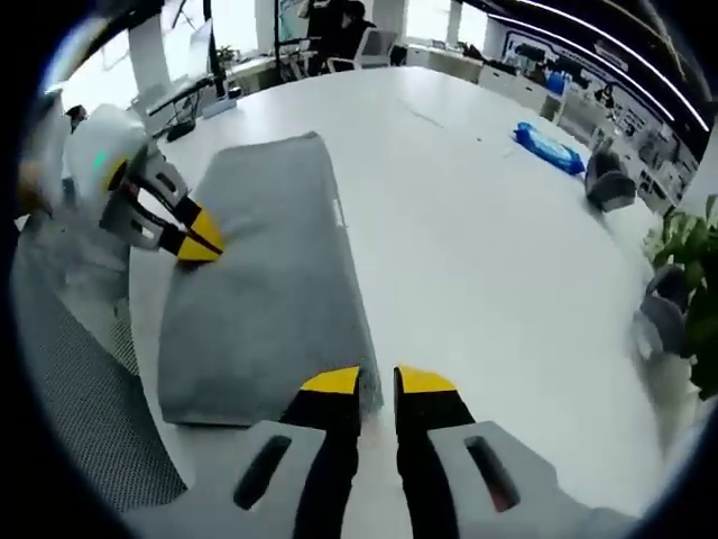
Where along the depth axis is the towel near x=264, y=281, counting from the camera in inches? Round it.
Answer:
7 inches
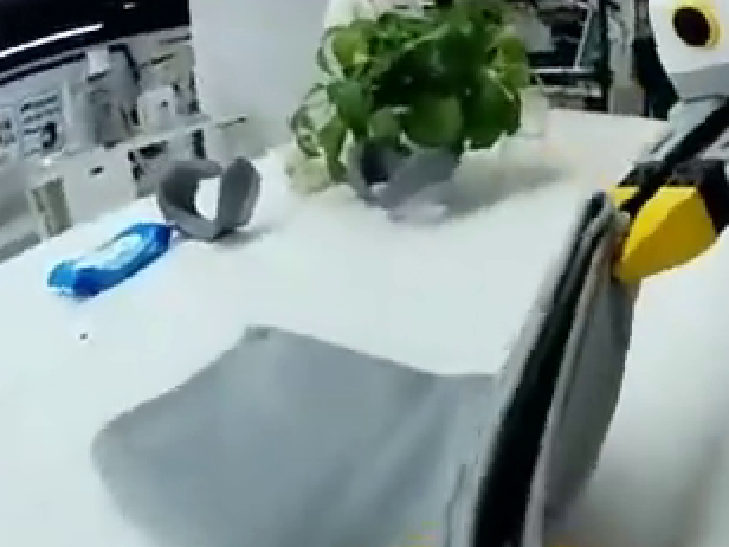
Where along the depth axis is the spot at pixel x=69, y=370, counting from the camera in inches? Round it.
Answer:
16 inches
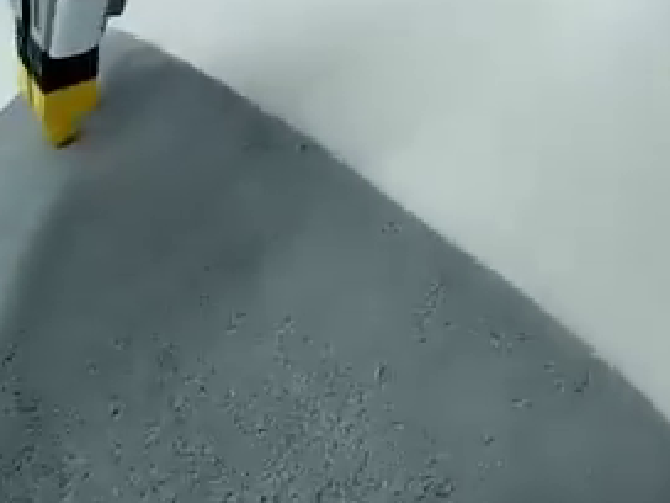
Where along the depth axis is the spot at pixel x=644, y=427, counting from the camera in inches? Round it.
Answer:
5 inches
